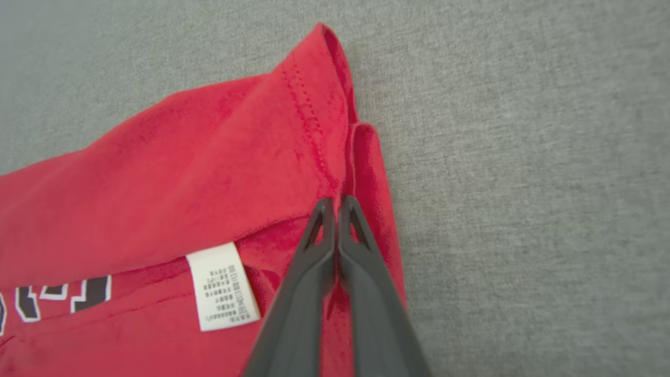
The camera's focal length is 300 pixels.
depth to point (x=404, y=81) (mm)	121
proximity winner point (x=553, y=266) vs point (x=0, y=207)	point (x=553, y=266)
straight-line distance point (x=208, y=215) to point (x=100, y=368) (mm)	91
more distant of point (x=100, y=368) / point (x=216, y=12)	point (x=216, y=12)
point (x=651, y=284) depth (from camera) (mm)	88
